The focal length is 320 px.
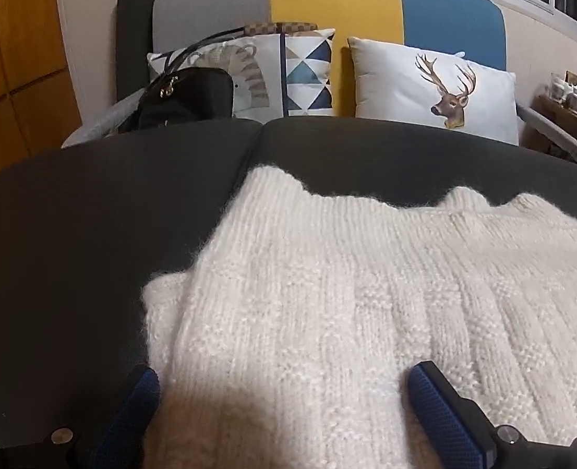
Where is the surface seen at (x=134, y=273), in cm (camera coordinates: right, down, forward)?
(-9.9, 2.3, 19.0)

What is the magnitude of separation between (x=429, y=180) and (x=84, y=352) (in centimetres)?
29.8

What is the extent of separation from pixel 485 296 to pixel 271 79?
0.76 m

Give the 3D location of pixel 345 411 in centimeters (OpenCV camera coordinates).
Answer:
(1.8, 5.2, 8.4)

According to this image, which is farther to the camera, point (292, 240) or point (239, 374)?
point (292, 240)

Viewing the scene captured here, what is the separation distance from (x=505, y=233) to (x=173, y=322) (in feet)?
0.62

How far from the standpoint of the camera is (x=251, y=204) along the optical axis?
16.2 centimetres

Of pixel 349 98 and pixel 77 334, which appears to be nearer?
pixel 77 334

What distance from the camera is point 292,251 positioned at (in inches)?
5.51

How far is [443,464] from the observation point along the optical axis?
66mm

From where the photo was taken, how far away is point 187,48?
756 millimetres

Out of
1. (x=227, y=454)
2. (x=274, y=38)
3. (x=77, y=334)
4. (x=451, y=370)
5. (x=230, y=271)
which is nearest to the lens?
(x=227, y=454)

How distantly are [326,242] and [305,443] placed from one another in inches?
3.62

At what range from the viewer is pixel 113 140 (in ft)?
1.41

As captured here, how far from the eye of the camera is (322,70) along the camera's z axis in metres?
0.75

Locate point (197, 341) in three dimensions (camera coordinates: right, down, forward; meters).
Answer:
(-0.030, 0.035, 0.100)

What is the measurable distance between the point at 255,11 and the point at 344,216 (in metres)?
0.89

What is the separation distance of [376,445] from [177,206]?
229 mm

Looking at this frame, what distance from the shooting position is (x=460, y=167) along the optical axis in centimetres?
30.2

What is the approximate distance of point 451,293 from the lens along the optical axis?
0.12 meters

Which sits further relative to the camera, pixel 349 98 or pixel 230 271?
pixel 349 98

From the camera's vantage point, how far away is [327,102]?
2.606 feet

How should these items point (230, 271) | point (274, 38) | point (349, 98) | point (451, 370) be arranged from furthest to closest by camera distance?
1. point (349, 98)
2. point (274, 38)
3. point (230, 271)
4. point (451, 370)
